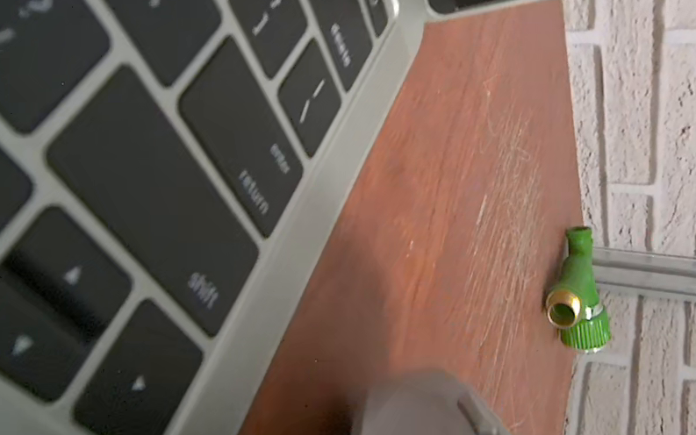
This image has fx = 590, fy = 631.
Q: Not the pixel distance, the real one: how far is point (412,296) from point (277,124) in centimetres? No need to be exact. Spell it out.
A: Eight centimetres.
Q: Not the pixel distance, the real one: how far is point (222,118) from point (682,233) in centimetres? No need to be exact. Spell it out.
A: Fifty-seven centimetres.
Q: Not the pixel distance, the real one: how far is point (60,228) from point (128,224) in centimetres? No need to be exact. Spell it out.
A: One centimetre.
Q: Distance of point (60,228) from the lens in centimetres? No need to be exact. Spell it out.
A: Eight centimetres.
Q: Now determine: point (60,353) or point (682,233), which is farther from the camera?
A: Point (682,233).
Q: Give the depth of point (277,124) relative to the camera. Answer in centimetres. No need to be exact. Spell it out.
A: Eleven centimetres.
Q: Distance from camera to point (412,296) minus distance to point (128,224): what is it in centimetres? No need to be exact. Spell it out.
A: Nine centimetres.
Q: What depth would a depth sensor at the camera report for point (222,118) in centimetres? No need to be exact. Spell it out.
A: Ten centimetres.
